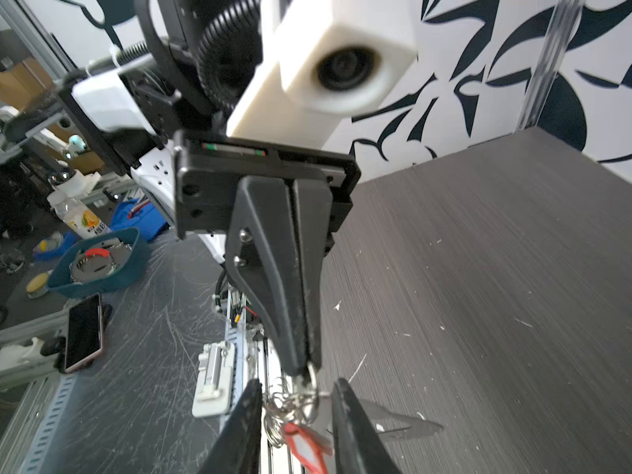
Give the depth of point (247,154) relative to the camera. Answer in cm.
~12.5 centimetres
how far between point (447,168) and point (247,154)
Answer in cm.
~68.7 centimetres
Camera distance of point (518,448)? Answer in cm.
~34.5 centimetres
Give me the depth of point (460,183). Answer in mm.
~654 millimetres
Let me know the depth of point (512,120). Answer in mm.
~781 millimetres
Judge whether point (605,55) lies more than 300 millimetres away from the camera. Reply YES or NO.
YES
